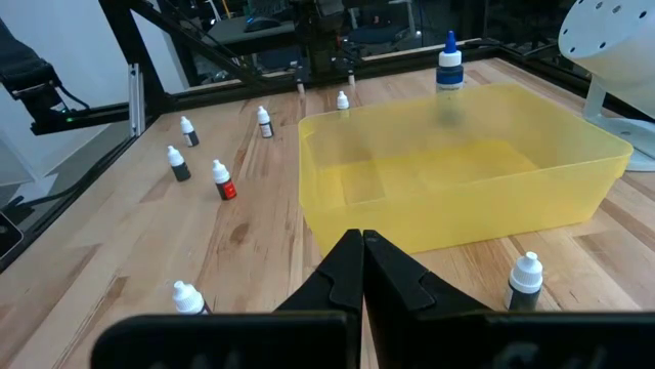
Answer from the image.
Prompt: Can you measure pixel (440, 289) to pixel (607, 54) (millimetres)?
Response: 322 millimetres.

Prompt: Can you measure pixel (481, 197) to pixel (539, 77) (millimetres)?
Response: 446 millimetres.

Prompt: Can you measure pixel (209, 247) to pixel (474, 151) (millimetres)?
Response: 318 millimetres.

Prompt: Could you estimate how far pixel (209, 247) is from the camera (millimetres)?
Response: 333 millimetres.

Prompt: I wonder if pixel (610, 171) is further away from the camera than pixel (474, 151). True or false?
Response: False.

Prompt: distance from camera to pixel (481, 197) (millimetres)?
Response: 247 millimetres.

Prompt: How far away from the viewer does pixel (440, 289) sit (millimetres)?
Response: 66 millimetres.

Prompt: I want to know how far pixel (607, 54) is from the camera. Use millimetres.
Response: 274 millimetres.

